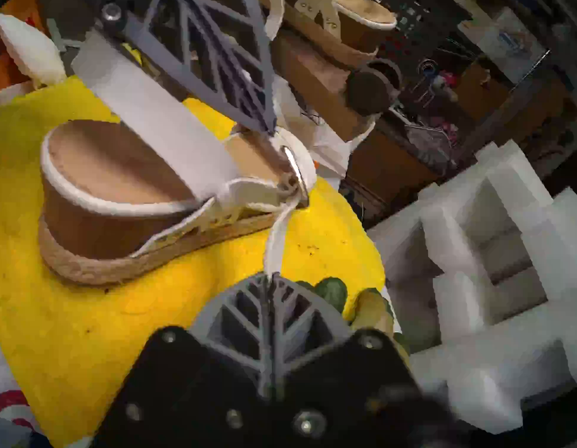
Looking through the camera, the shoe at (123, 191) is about 10.1 cm away.
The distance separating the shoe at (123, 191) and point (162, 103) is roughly 3.6 cm.
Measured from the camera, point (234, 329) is 8.4 cm away.
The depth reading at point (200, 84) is 8.7 cm.
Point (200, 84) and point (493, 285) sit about 112.0 cm from each other.
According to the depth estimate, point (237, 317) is 8.4 cm from the camera.
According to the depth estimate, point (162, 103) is 9.0 cm from the camera.
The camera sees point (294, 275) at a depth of 21.5 cm.
